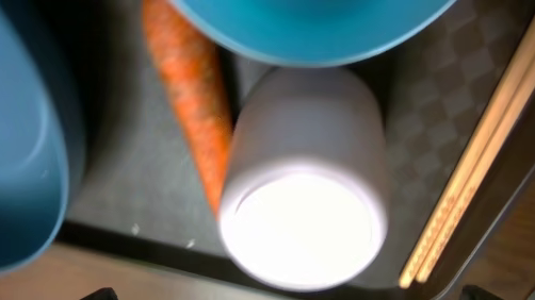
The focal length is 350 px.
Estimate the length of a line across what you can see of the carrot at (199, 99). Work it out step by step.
Actual span ≈ 2.4 cm
Edge pixels: (174, 109), (224, 90)
Apparent span = √((224 − 174)² + (109 − 90)²) = 53 px
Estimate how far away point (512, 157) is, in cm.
17.9
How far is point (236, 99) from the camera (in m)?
0.18
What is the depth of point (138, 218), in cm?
22.7
